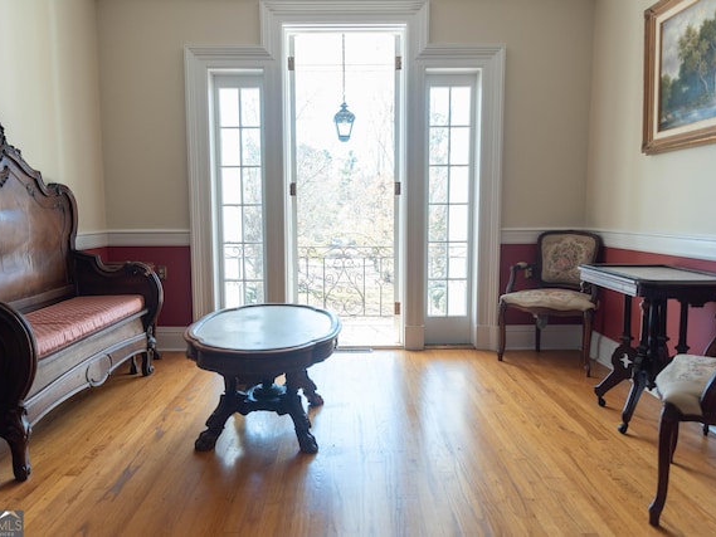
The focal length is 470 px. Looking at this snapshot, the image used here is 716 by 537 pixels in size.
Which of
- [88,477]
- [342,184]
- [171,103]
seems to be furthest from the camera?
[342,184]

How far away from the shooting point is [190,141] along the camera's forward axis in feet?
11.7

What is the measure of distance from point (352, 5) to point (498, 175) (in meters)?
1.68

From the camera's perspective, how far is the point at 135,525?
1.64m

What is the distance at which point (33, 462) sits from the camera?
2.05 meters

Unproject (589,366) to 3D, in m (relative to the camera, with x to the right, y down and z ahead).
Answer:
(1.56, 0.66, 3.22)

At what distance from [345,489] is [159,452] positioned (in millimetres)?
910

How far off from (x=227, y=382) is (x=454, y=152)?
8.36 ft

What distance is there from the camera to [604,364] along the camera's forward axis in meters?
3.44

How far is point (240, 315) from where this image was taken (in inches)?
104

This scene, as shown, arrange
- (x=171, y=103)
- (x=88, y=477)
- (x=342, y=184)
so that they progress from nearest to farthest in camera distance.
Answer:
(x=88, y=477), (x=171, y=103), (x=342, y=184)

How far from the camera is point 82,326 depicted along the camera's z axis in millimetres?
2361

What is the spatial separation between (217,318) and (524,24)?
3.11m

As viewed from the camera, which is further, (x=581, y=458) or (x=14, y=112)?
(x=14, y=112)

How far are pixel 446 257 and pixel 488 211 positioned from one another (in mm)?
489

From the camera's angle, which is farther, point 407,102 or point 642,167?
point 407,102

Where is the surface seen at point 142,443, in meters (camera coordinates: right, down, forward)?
(-1.03, 0.84, 2.23)

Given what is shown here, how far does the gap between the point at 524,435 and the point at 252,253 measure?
95.1 inches

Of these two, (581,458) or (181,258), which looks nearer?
(581,458)

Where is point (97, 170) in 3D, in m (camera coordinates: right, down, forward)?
(-1.99, -0.75, 3.55)

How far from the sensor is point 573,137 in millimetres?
3699

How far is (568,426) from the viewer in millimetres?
2427

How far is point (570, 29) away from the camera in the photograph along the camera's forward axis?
3615 mm
